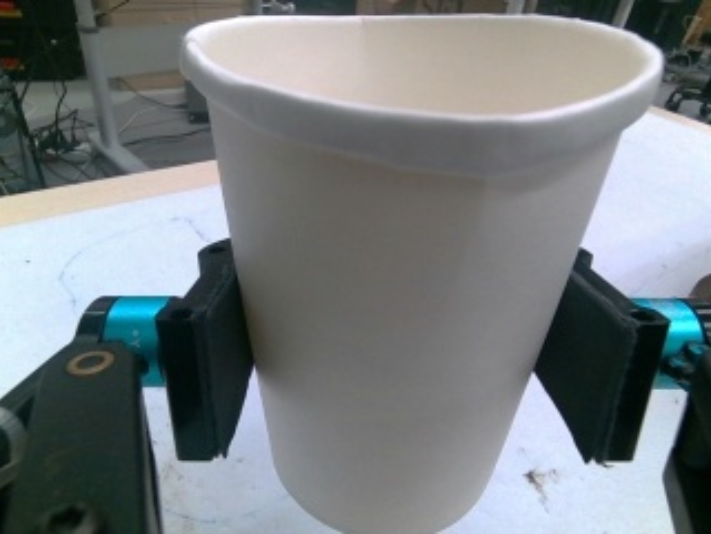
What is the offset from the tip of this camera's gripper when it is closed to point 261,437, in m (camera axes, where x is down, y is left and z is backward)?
(0.054, 0.042, -0.060)

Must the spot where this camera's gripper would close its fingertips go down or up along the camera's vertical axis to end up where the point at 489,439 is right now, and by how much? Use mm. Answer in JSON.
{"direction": "down", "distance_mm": 24}

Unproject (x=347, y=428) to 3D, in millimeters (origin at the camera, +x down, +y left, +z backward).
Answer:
(27, 1, -82)

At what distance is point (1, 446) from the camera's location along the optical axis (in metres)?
0.06

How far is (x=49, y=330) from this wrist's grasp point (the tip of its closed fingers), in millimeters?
165

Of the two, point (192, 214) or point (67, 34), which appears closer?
point (192, 214)

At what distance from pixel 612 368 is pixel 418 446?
0.109ft

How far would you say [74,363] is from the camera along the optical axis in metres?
0.07

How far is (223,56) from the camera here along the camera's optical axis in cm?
7.9

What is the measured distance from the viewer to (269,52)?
9.0 centimetres

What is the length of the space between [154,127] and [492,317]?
6.768ft

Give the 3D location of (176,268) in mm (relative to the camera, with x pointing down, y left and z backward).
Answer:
(1, 91, -244)

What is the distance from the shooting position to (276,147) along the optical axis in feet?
0.19

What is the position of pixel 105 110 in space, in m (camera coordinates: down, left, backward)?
(-0.497, 0.792, -1.506)

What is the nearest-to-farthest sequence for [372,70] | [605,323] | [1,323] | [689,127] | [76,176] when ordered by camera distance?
1. [605,323]
2. [372,70]
3. [1,323]
4. [689,127]
5. [76,176]

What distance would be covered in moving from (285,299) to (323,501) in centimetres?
4.9

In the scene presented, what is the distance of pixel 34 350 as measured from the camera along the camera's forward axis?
19.3 centimetres

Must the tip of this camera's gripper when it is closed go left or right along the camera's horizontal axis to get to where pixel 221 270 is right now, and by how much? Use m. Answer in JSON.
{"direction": "left", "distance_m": 0.032}

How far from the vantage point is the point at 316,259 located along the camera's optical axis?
6.4 cm

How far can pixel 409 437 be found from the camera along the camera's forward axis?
0.265 feet

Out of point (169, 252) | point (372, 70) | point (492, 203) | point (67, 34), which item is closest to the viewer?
point (492, 203)

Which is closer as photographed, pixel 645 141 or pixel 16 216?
pixel 16 216

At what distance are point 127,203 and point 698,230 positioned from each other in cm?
37.7

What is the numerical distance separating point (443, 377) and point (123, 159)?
169.1 centimetres

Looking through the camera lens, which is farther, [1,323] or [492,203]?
[1,323]

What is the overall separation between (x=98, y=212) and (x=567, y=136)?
0.28 meters

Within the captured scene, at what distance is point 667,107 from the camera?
2776 mm
